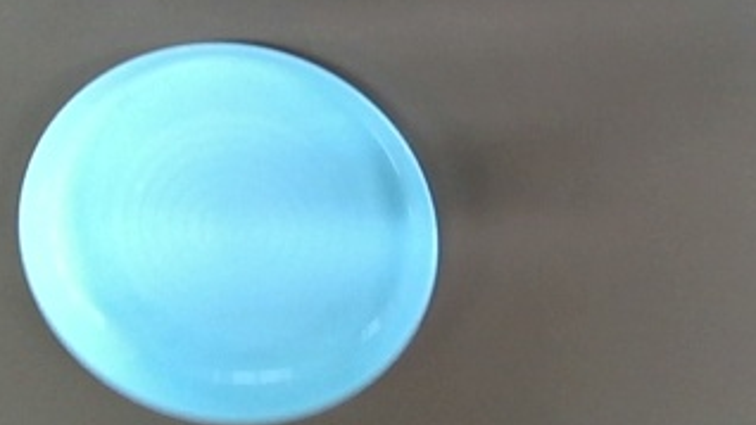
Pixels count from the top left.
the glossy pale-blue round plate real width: 189 millimeters
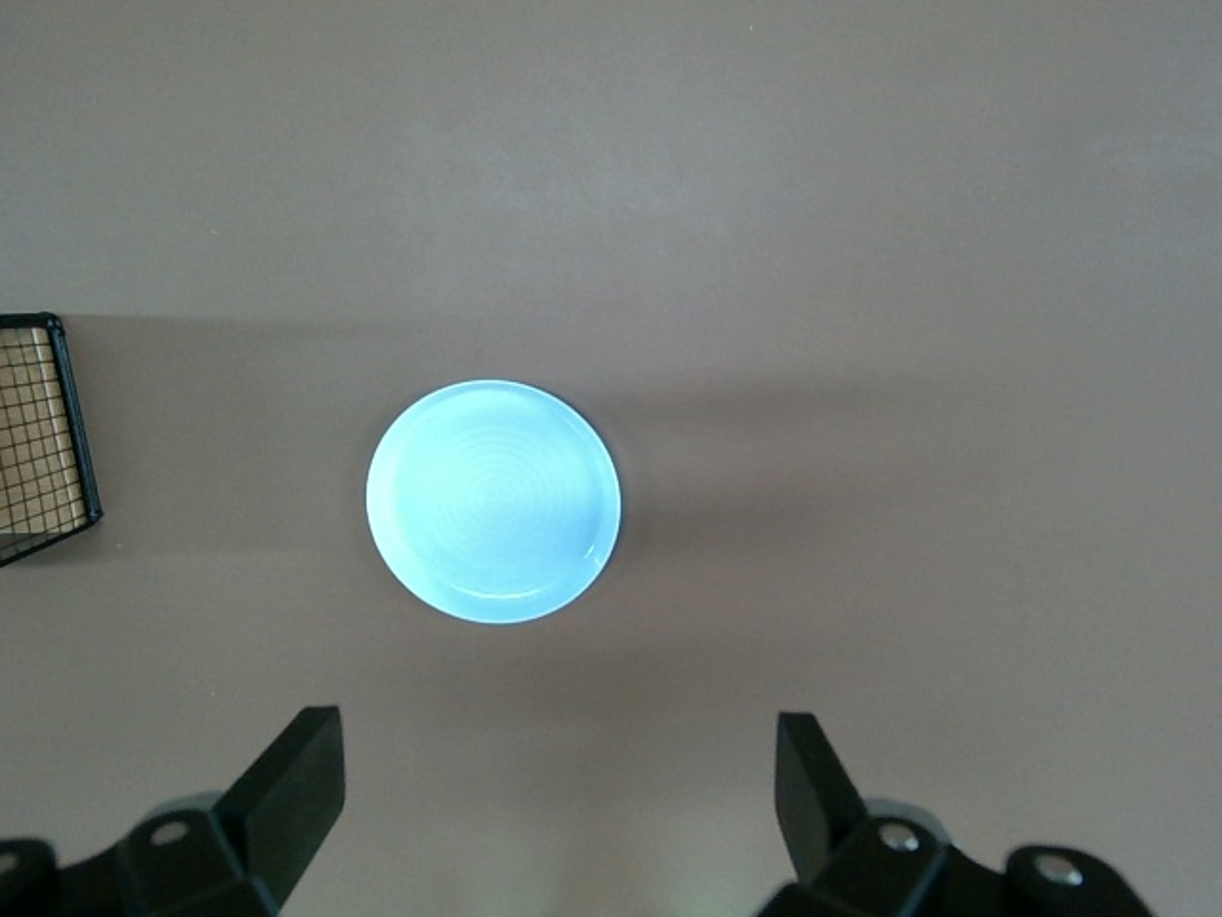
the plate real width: 188 millimeters
